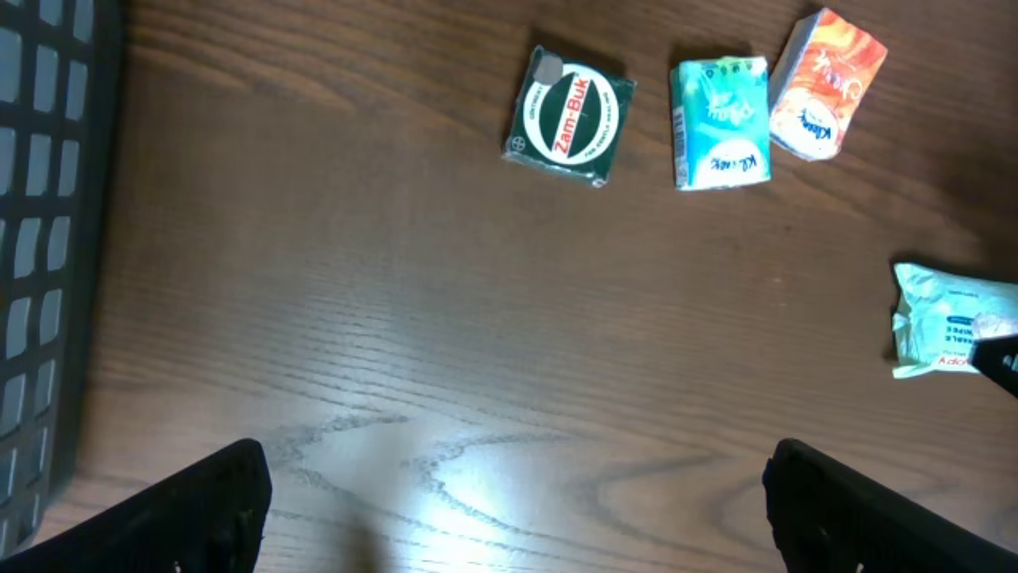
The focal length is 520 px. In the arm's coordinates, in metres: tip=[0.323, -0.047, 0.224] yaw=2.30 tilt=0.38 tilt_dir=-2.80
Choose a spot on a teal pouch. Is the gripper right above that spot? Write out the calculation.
Teal pouch: pixel (719, 86)
Spot straight below the gripper: (456, 301)
Offset right in the picture ≈ 0.150 m
Offset up in the picture ≈ 0.129 m
Picture right, in the arm's axes = (cos(yaw), sin(yaw)) = (cos(2.30), sin(2.30)) = (-0.666, 0.746)
Picture up, in the arm's axes = (-sin(yaw), cos(yaw)) = (-0.746, -0.666)
Move = offset right × picture right + offset up × picture up = 0.150 × (-0.666, 0.746) + 0.129 × (-0.746, -0.666) = (-0.196, 0.026) m
Goal = tip + move = (0.323, -0.047) + (-0.196, 0.026) = (0.127, -0.021) m
Distance to move = √((-0.196)² + 0.026²) = 0.198 m
Lined up (within 0.02 m)? 0.198 ≥ 0.02, so no
